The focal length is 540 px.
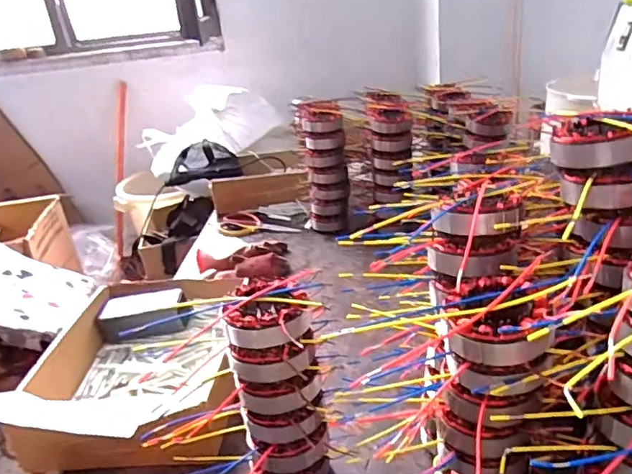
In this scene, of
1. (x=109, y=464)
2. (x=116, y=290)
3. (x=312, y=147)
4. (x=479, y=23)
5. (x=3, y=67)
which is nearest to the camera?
(x=109, y=464)

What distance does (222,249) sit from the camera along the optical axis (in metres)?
1.18

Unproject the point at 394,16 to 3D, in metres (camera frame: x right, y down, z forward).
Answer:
(0.304, -0.838, 2.065)

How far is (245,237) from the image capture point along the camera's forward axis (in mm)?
1235

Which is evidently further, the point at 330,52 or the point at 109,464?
the point at 330,52

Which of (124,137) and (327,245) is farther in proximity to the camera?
(124,137)

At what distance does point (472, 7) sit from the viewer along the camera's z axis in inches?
60.64

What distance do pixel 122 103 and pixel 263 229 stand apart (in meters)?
1.09

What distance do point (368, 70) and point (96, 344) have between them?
1.64 m

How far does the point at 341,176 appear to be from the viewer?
1.19 metres

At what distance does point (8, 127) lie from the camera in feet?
7.02

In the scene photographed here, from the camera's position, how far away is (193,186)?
5.187 ft

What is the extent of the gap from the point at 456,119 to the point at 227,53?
1.23 m

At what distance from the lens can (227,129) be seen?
64.38 inches

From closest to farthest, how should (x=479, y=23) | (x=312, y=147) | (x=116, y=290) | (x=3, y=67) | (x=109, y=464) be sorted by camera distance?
1. (x=109, y=464)
2. (x=116, y=290)
3. (x=312, y=147)
4. (x=479, y=23)
5. (x=3, y=67)

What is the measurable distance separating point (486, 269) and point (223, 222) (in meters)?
0.88

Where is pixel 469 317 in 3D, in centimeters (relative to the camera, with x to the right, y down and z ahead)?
(12.0, 6.3, 41.0)

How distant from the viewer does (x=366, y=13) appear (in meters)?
2.06

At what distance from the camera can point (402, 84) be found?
7.081 feet

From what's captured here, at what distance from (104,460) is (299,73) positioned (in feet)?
5.75

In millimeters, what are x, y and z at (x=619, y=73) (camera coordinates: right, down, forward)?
(583, -314, 1013)

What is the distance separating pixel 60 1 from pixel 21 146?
56.5 cm

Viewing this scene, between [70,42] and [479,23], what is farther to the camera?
[70,42]
